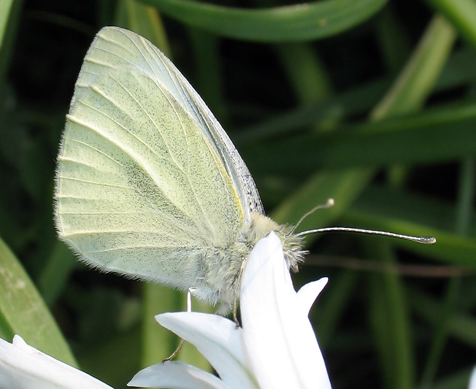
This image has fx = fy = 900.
the white flower at (258,339) distance from lens = 7.6 centimetres
